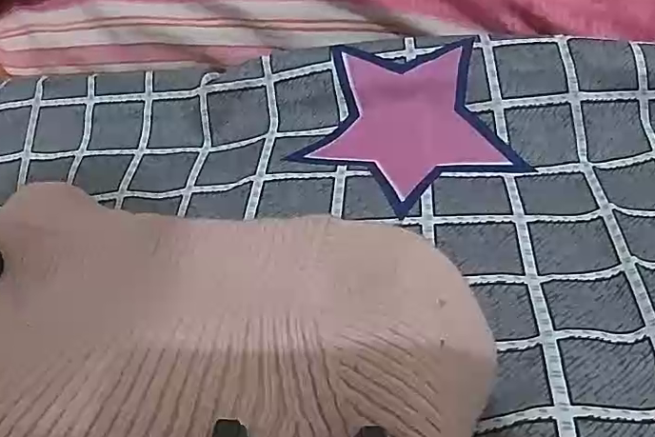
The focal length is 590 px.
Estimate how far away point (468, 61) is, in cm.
28.6
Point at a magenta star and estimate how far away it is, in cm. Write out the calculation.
Position in the image: (407, 127)
Endpoints: (295, 158), (463, 97)
Size in pixels = √((463 − 295)² + (158 − 97)²) = 179 px
Real size ≈ 9.6 cm
Depth = focal length × real size / size in pixels = 590 × 9.6 / 179 = 31.6 cm
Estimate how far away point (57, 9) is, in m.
0.371
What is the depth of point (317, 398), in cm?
13.6
